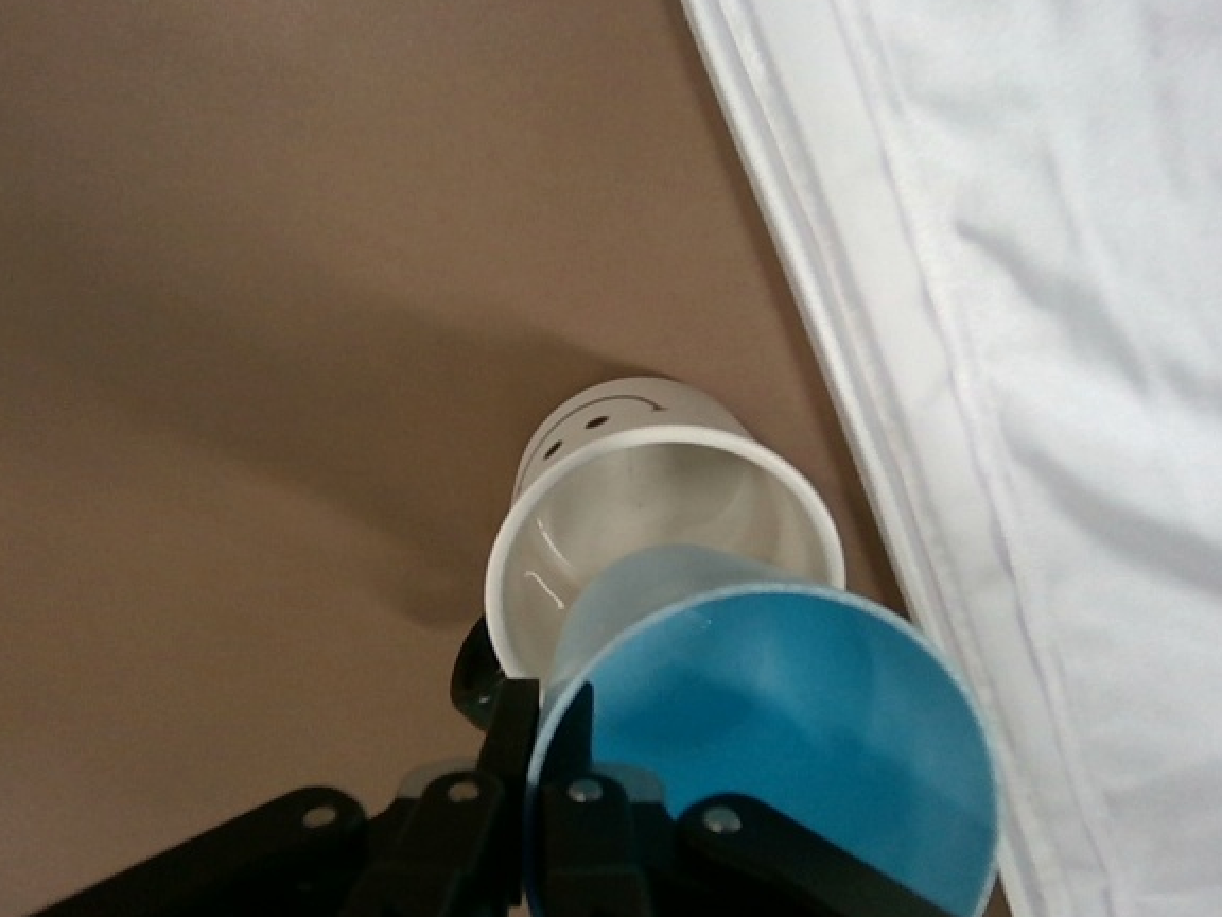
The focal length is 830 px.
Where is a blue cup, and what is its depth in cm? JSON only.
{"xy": [752, 680], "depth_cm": 19.4}
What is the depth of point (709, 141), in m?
0.26
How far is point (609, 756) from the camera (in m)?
0.19
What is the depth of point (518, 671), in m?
0.20
